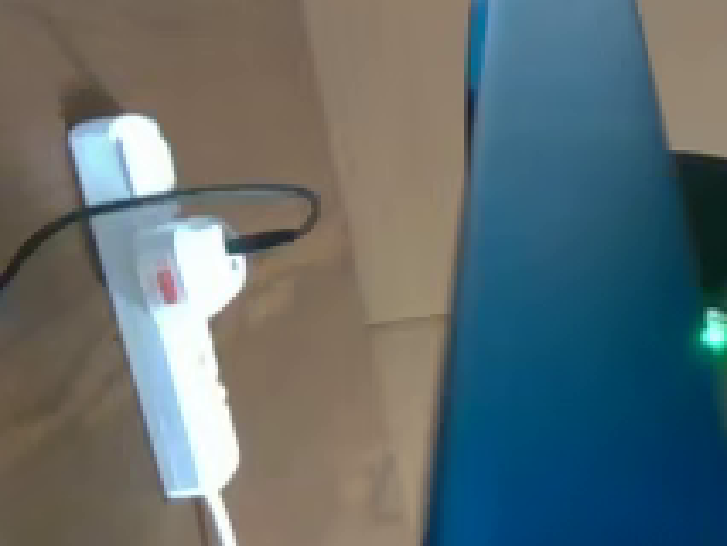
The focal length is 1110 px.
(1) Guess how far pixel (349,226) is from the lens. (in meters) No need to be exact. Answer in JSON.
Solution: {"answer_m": 1.03}
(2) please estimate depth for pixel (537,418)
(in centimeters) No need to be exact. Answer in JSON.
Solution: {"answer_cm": 6}
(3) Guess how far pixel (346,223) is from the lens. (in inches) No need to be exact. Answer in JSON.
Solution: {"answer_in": 41}
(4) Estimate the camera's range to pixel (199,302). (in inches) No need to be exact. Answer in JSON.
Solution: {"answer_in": 24}
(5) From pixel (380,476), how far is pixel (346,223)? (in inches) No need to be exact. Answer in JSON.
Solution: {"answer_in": 9}
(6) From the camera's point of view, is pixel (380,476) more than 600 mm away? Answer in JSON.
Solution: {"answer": true}
